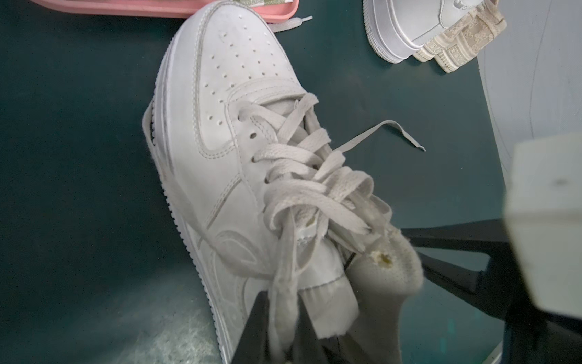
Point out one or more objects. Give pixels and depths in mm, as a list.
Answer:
- tongue (324, 291): 91 mm

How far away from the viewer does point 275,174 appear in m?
0.11

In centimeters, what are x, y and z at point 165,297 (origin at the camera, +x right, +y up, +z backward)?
(-7.9, -6.8, -14.2)

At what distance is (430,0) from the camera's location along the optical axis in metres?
0.25

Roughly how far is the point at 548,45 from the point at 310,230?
2.155ft

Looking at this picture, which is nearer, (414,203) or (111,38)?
(111,38)

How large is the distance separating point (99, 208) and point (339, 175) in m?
0.14

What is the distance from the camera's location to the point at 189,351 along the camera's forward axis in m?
0.14

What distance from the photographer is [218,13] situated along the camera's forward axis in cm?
14.0

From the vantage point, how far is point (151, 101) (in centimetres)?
15.0

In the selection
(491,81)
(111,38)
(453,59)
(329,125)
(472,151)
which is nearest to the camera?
(111,38)

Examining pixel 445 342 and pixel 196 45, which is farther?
pixel 445 342

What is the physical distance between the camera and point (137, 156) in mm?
143

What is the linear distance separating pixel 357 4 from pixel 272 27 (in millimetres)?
152

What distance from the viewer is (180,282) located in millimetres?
147

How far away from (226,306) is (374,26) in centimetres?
32.6

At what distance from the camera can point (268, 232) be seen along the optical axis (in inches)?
3.94

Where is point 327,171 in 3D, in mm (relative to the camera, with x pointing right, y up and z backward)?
(17, 4, -107)
